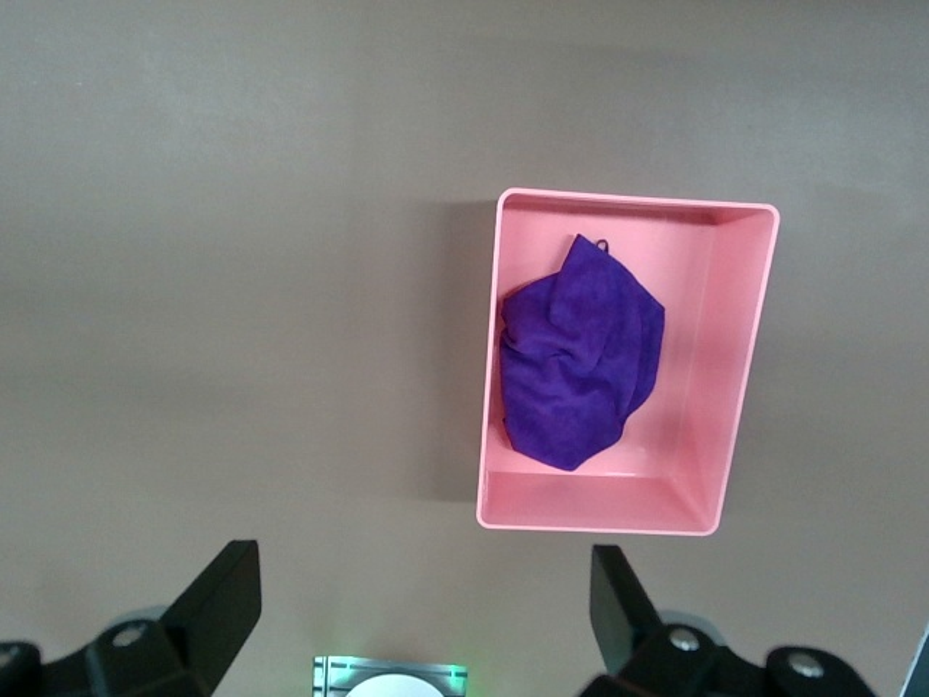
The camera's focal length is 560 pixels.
Relative to the gripper, the purple cloth at (585, 327) is on the right.
For the jaws to point directly at the purple cloth at (585, 327), the camera frame direction is up.
Along where the gripper points, the separation between its tips and the purple cloth at (585, 327) is 41.8 centimetres.
